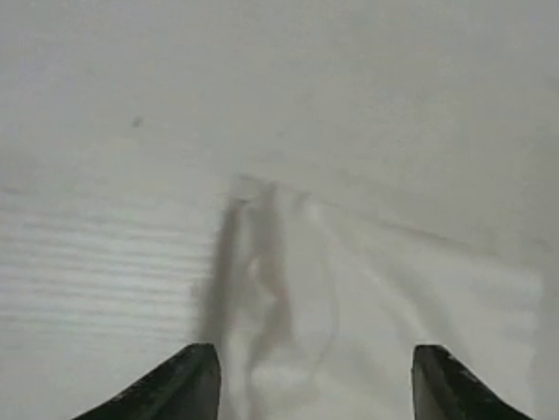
nearest pick (the surface at <265, 184>, the surface at <529, 139>): The surface at <265, 184>
camera depth of the surface at <220, 194>: 287 mm
depth to the surface at <428, 66>: 367 mm
depth offset the surface at <392, 411> relative to the surface at <8, 261>: 64 mm
